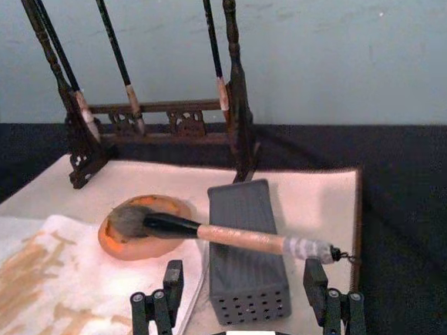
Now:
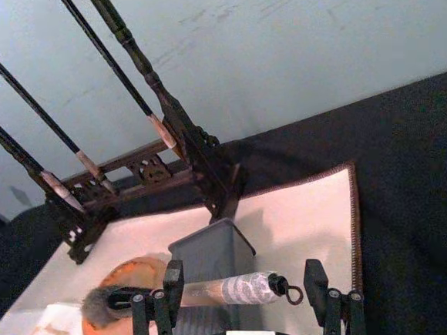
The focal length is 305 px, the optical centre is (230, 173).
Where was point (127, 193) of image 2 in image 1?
[152, 137]
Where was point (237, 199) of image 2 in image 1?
[253, 171]
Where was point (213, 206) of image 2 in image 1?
[240, 169]
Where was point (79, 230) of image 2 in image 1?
[85, 158]
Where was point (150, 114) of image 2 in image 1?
[220, 76]
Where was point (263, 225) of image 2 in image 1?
[277, 197]
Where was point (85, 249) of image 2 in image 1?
[85, 177]
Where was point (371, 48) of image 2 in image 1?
[388, 87]
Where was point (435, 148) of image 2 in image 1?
[419, 175]
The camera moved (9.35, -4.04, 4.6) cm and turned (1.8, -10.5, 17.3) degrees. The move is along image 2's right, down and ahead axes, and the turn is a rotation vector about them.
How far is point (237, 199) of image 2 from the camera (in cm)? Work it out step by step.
Match in image 1: (253, 171)
Lens distortion: small
With the camera's turn undone = (253, 171) rotated by (-1.8, 10.5, -17.3) degrees = (310, 165)
Disparity in x = 310 - 237 = 73 px
Pixels from centre = 310 - 230 = 80 px
Depth = (focal length · move right - pixels from centre · move ahead) / disparity = (305 · 9.35 - 80 · 4.6) / 73 = (2851.75 - 368) / 73 = 2483.75 / 73 = 34.0 cm
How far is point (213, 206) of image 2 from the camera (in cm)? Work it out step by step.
Match in image 1: (240, 169)
Lens distortion: small
With the camera's turn undone = (240, 169) rotated by (-1.8, 10.5, -17.3) degrees = (296, 167)
Disparity in x = 296 - 213 = 83 px
Pixels from centre = 296 - 230 = 66 px
Depth = (focal length · move right - pixels from centre · move ahead) / disparity = (305 · 9.35 - 66 · 4.6) / 83 = (2851.75 - 303.6) / 83 = 2548.15 / 83 = 30.7 cm
